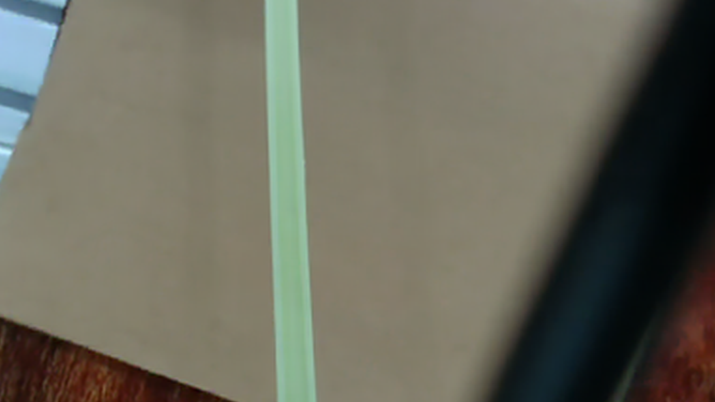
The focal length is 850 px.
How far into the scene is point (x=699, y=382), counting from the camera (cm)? Approximately 39.0 cm
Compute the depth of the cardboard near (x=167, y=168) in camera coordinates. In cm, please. Approximately 36.3 cm
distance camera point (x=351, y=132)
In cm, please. Approximately 37.3 cm
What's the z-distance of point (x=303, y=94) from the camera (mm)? Approximately 371 mm
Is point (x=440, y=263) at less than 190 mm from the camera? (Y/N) N
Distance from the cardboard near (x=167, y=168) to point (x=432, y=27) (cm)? Approximately 13.1 cm
